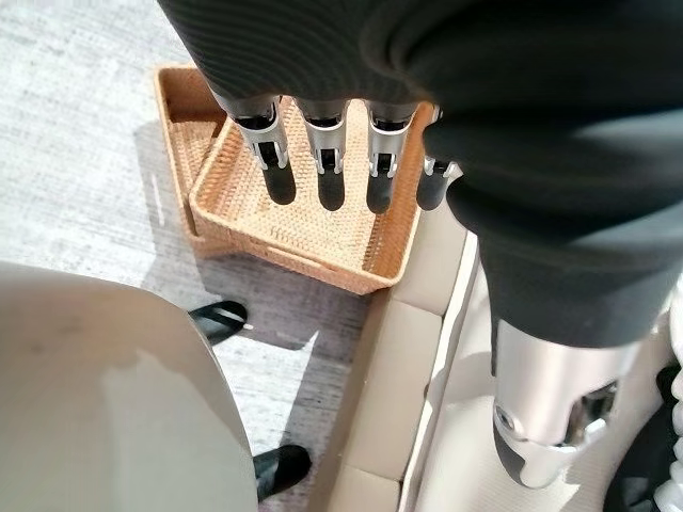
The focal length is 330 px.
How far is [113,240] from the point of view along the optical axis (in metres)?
0.54

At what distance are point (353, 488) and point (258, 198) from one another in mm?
413

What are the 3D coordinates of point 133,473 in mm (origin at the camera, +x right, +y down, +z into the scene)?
(-77, 72, 119)

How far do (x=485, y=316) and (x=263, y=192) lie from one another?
1.192 ft

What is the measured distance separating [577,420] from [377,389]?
370 millimetres

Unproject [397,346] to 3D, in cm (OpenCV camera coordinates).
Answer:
(6.5, 9.5, 43.3)

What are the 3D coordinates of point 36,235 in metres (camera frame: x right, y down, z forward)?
(-0.479, -0.060, 0.506)

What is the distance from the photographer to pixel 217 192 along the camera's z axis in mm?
464

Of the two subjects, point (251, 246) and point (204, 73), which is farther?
point (251, 246)

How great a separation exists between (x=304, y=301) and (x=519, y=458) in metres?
0.56

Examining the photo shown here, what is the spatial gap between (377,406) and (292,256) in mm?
223

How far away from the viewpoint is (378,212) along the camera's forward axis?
0.597 feet

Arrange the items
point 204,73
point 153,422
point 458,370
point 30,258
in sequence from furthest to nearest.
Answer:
point 30,258 → point 458,370 → point 153,422 → point 204,73

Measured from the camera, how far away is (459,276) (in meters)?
0.45

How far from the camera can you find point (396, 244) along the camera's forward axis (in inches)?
18.84

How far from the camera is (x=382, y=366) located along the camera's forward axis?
0.43m

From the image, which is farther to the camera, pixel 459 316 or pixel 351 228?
pixel 351 228

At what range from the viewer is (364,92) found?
8.0cm

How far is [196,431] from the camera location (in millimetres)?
151

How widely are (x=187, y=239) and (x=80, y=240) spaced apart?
6.03 inches

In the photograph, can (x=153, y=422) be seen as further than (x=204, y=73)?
Yes

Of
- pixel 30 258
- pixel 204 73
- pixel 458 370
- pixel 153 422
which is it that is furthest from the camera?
pixel 30 258

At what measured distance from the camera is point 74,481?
0.339 feet
